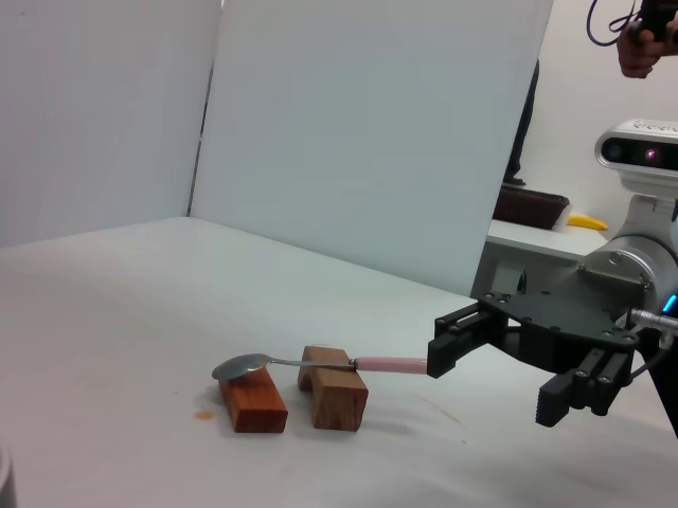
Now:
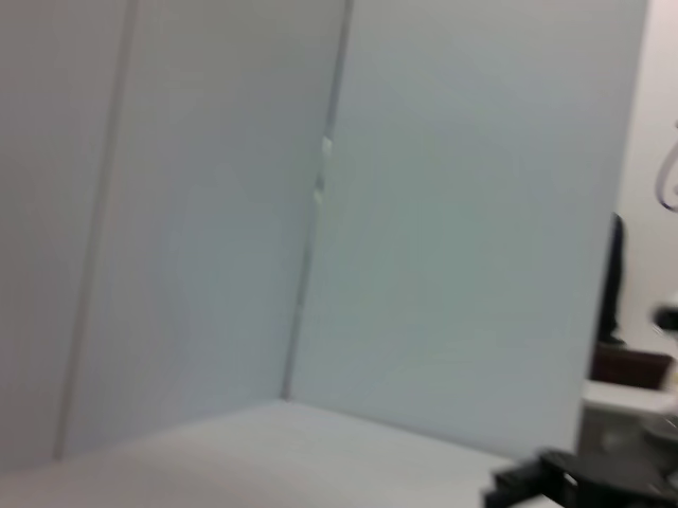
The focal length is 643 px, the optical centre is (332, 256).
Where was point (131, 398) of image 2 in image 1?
[24, 211]
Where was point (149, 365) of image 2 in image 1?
[44, 177]
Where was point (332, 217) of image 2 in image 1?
[255, 28]
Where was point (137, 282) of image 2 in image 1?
[23, 78]
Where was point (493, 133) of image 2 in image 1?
out of view
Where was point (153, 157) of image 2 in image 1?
out of view
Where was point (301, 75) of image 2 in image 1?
out of view
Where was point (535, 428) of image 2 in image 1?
[449, 261]
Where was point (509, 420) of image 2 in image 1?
[424, 253]
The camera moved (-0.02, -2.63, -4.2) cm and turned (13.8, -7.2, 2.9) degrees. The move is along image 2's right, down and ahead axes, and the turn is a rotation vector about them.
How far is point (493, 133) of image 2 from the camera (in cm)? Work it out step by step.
In image 1: out of view, so can't triangulate
Estimated depth ≈ 87.2 cm
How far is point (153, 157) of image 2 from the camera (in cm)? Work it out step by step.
In image 1: out of view, so can't triangulate
Estimated depth ≈ 65.7 cm
